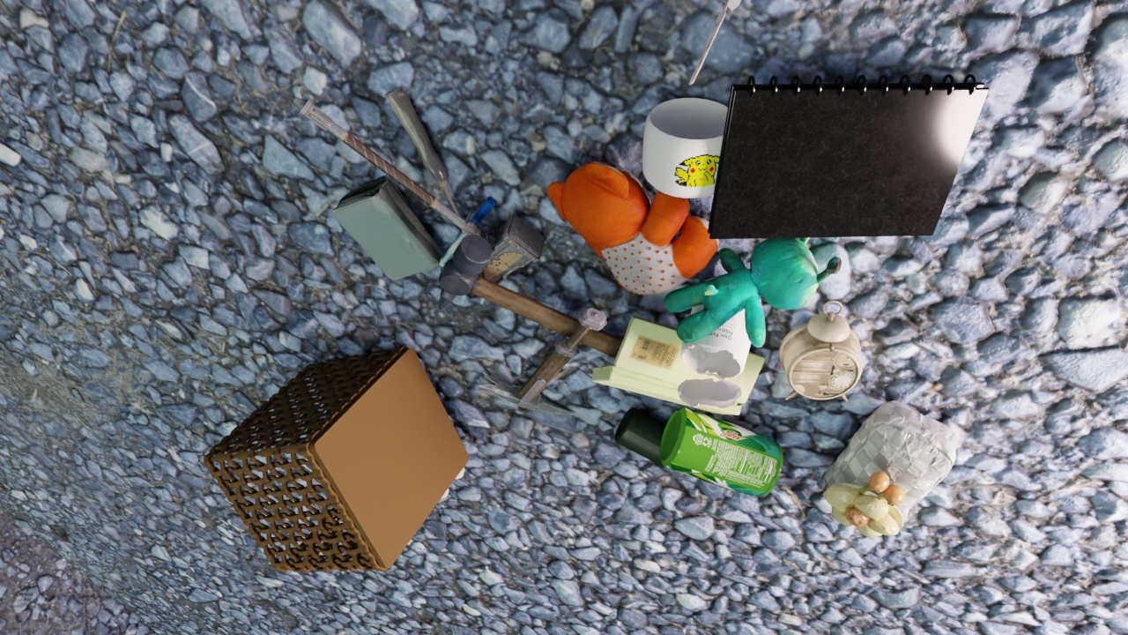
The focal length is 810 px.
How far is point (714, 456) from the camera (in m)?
1.029
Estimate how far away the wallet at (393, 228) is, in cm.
103.8
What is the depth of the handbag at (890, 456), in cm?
98.8
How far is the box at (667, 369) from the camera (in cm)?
100.5
